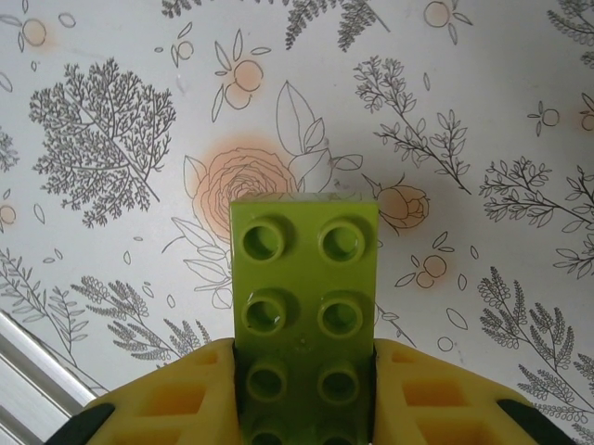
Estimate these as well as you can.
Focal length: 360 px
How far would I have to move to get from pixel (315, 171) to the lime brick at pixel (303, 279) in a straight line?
Roughly 6.3 centimetres

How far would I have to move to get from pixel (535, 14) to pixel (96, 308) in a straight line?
Roughly 19.6 centimetres

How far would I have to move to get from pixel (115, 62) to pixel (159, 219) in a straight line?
Roughly 6.0 centimetres

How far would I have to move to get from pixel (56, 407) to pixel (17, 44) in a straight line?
Roughly 15.4 centimetres

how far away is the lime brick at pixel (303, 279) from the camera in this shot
Roughly 7.9 centimetres

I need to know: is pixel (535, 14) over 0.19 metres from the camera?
No

